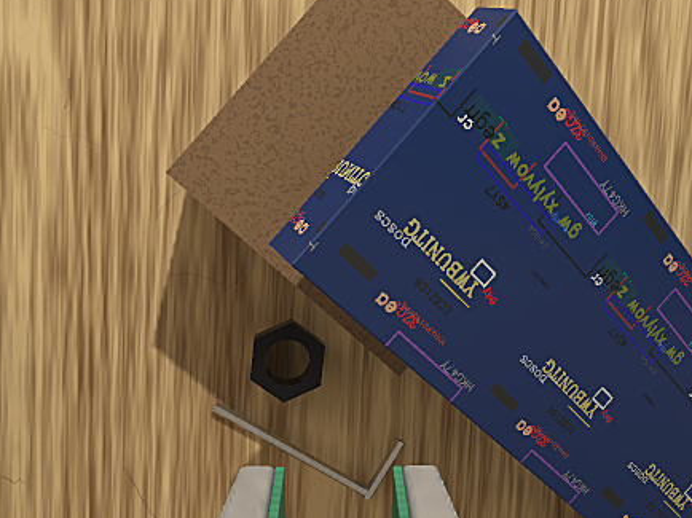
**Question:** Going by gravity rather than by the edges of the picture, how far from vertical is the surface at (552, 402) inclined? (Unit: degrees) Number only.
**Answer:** 67

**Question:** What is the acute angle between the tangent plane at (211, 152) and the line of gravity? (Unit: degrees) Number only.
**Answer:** 90

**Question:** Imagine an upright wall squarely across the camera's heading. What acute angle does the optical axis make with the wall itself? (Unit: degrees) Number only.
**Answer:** 5

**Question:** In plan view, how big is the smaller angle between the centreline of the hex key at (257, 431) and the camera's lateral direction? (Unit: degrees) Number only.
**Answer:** 31

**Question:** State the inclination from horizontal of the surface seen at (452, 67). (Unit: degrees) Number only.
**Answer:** 66

